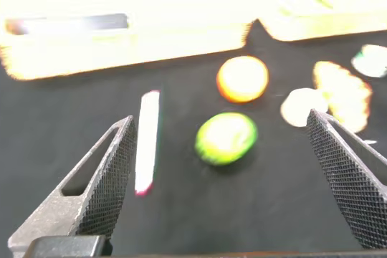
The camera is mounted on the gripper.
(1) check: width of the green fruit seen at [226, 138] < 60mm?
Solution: No.
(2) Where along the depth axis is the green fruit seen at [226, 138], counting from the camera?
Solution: 28.7cm.
